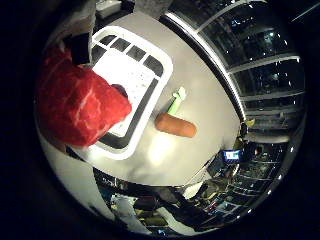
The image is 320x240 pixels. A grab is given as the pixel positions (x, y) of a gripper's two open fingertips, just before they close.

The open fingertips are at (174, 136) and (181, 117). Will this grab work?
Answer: Yes

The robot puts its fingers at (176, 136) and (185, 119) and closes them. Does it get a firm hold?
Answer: Yes

